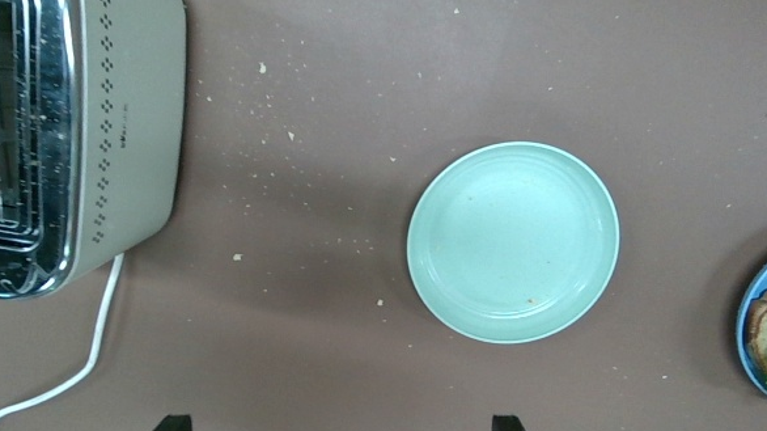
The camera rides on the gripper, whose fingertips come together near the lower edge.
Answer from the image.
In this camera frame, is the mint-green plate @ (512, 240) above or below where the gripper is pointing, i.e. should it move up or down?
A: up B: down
A
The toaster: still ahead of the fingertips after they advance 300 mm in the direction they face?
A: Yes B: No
B
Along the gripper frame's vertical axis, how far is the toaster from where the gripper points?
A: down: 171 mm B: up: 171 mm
B
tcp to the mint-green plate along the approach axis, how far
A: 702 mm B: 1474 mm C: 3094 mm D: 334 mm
D
